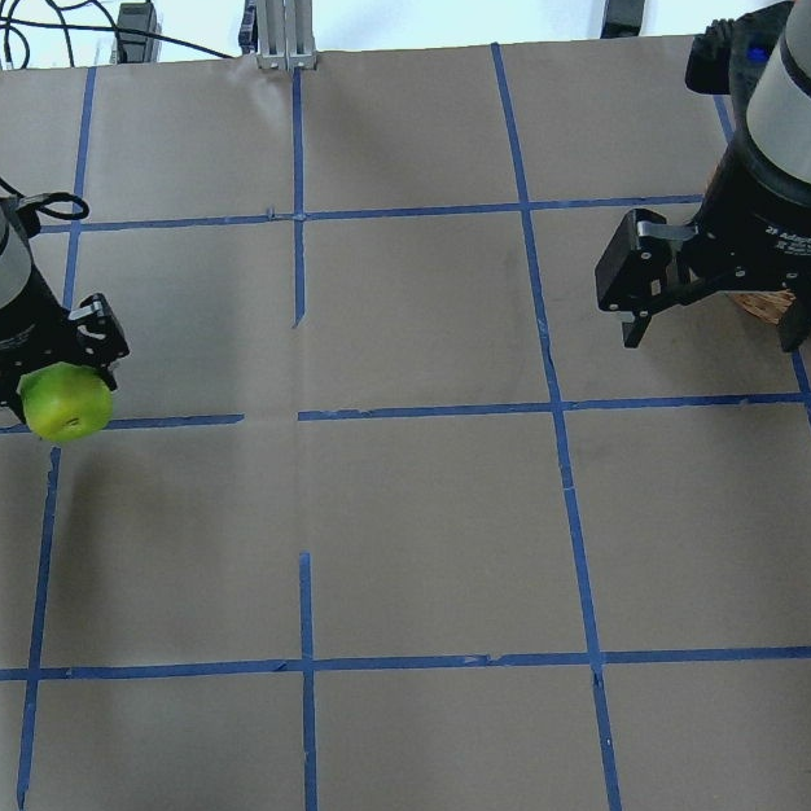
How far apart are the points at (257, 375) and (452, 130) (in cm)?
37.7
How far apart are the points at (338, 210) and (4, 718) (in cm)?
60.8
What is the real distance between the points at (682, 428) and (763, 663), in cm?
22.3
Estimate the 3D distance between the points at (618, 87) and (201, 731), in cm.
83.5
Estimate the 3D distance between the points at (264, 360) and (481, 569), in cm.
29.4
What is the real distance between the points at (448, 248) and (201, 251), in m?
0.262
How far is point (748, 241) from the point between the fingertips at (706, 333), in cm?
13.5
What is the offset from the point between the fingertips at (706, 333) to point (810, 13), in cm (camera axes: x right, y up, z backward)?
-6.0, 9.9, 21.2
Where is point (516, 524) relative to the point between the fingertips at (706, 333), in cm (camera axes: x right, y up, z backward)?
-4.6, -14.5, -27.4
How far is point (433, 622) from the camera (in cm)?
79.6
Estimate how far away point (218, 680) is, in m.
0.782
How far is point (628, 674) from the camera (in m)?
0.768
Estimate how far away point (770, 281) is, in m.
0.485
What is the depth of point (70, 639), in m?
0.805
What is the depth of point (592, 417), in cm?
86.8
